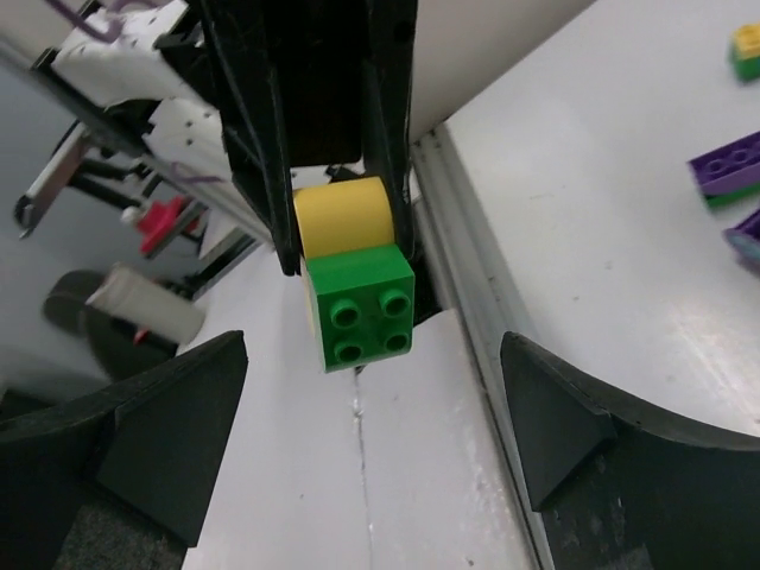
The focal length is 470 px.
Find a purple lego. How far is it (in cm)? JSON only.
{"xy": [729, 169], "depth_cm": 35.5}
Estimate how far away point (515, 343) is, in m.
0.131
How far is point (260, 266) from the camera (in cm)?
88.7
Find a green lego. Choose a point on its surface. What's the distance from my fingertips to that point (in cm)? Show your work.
Where the fingertips would meet: pixel (372, 341), depth ≈ 14.9 cm
Green lego: pixel (360, 290), depth ≈ 14.1 cm
Ahead = object depth − fingertip depth = 14.1 − 14.9 = -0.8 cm
Right of the fingertips ≈ -0.3 cm
Down from the fingertips ≈ -1.6 cm
Distance = √(ahead² + right² + down²) = √((-0.8)² + (-0.3)² + (-1.6)²) = 1.8 cm
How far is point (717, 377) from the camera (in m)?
0.313
